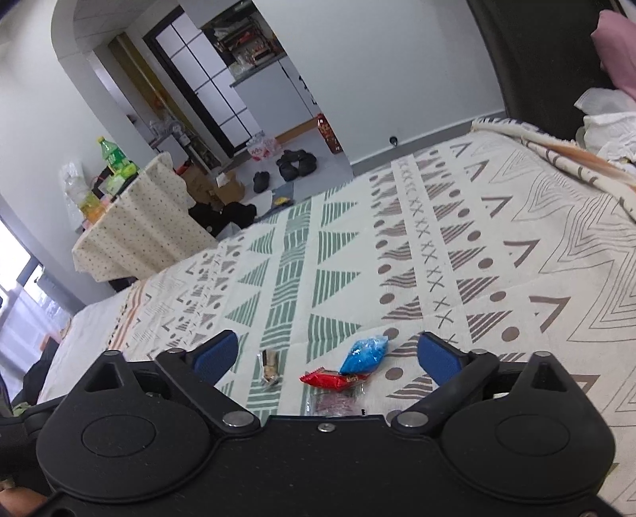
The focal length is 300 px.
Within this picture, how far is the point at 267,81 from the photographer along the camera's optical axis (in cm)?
219.0

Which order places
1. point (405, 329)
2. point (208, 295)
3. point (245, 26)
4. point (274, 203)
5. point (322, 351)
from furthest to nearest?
point (245, 26) > point (274, 203) > point (208, 295) > point (322, 351) > point (405, 329)

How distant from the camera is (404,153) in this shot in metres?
1.375

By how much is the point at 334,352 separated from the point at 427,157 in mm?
365

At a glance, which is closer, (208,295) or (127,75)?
(208,295)

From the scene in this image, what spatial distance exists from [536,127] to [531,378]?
48.6 cm

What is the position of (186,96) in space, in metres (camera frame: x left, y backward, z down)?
(1.546, -2.658, -1.821)

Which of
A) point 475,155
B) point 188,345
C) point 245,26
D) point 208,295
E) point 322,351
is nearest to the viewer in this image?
point 322,351

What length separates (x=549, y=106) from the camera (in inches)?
12.81

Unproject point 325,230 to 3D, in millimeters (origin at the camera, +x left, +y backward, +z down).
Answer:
(1, -494, -51)

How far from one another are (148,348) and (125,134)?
1.591 meters

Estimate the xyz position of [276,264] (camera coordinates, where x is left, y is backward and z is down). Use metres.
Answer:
(0.086, -0.509, 0.006)

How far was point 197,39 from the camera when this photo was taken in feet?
7.278

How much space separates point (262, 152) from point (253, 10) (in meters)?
1.491

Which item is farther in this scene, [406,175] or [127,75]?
[127,75]

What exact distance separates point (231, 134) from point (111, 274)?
2641 mm

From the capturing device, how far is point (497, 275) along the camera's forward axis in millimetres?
272

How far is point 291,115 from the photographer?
242.3 centimetres

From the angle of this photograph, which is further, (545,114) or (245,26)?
(245,26)

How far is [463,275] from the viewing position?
11.77 inches

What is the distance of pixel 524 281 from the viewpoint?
0.819 feet

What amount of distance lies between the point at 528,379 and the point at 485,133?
1.668 ft

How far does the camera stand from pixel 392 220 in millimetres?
420
